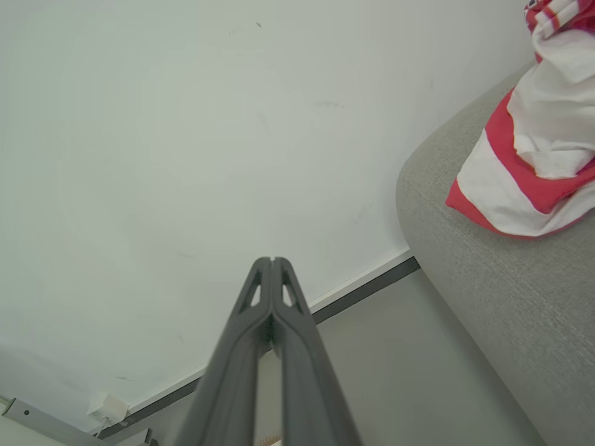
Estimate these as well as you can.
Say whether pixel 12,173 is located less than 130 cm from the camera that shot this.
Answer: yes
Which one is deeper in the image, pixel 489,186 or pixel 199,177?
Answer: pixel 199,177
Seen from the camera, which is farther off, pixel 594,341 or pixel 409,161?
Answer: pixel 409,161
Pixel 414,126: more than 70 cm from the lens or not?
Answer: no
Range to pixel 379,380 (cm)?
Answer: 58.5 cm
